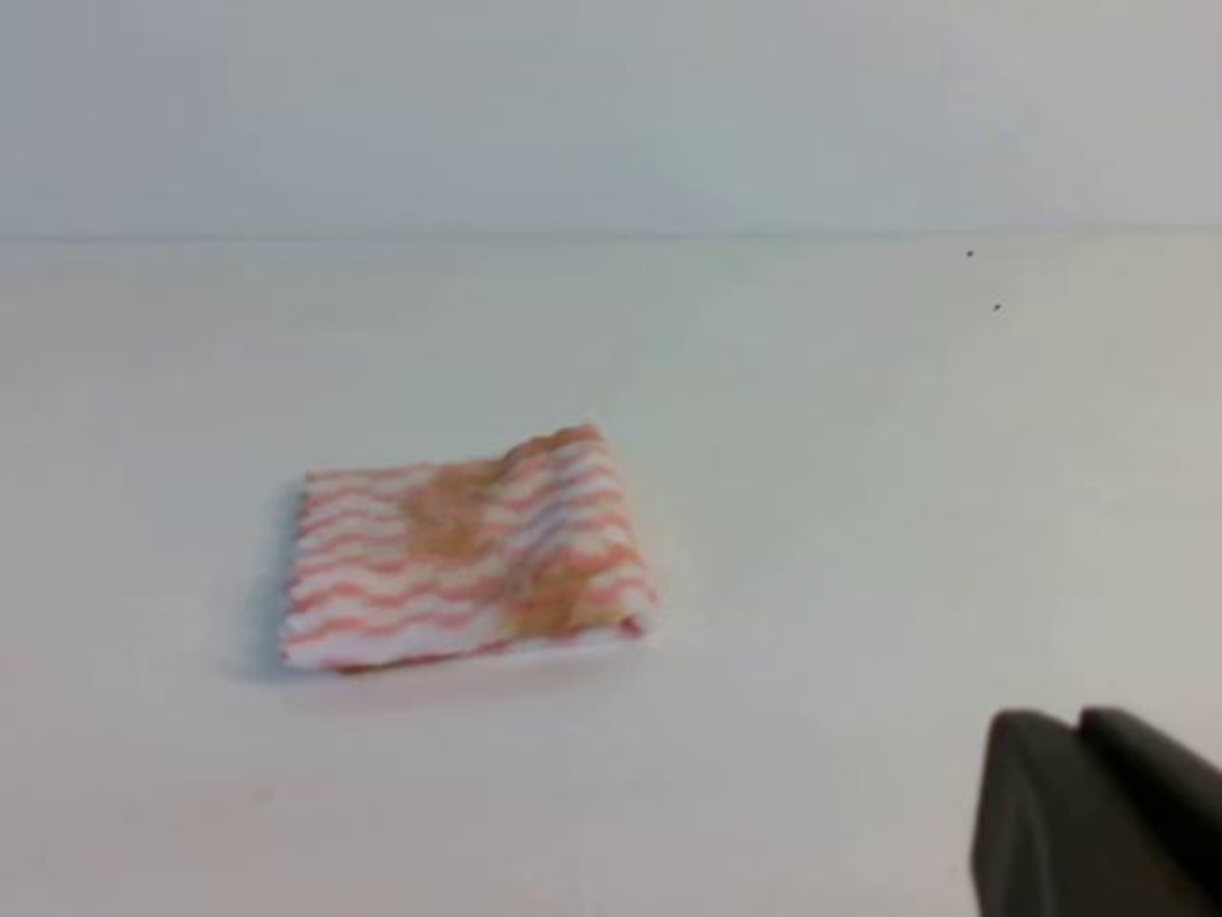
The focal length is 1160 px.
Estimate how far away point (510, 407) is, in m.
0.443
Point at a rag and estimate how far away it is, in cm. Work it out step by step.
Pixel: (468, 549)
Edges: (288, 572), (633, 527)
Size in the image = sqrt((633 - 288)^2 + (572 - 527)^2) = 348 px
True size ≈ 10.6 cm
Depth = focal length * true size / size in the image = 1160 * 10.6 / 348 = 35.3 cm
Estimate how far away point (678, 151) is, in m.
0.578
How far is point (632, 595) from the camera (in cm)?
34.5
